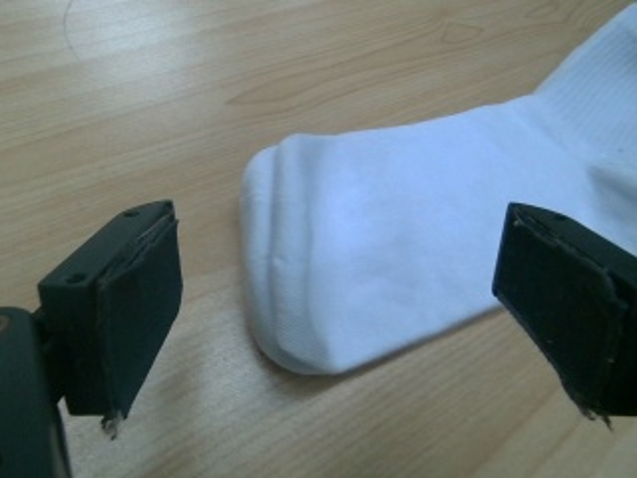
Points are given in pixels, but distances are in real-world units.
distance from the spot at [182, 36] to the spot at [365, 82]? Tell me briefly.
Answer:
Best guess: 0.087 m.
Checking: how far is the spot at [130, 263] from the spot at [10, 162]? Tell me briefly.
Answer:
Estimated: 0.106 m.
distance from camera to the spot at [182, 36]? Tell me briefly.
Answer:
Roughly 0.196 m.
